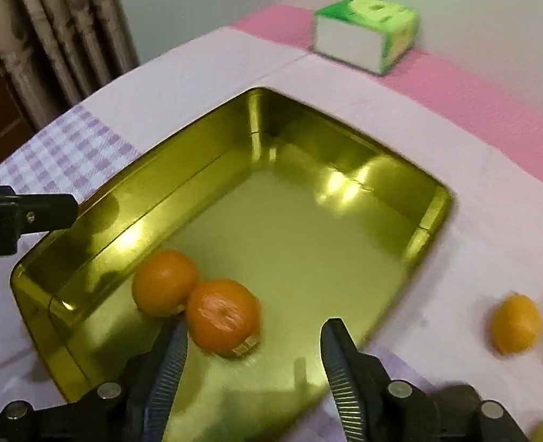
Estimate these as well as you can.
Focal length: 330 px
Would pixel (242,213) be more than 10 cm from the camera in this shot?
Yes.
